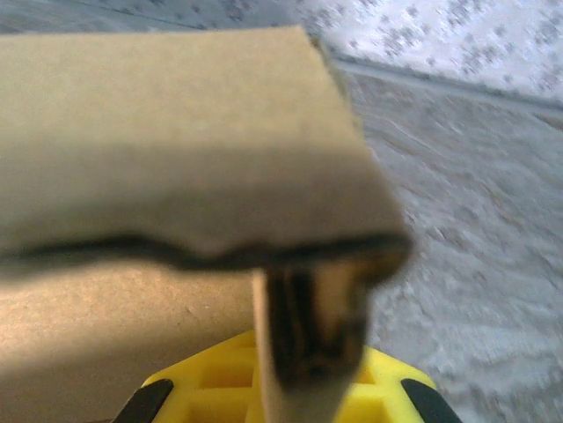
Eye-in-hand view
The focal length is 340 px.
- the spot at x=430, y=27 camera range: 45.0 centimeters
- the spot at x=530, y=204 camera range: 43.6 centimeters
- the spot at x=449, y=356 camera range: 35.5 centimeters
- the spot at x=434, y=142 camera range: 45.9 centimeters
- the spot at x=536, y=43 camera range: 44.4 centimeters
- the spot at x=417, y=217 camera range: 41.3 centimeters
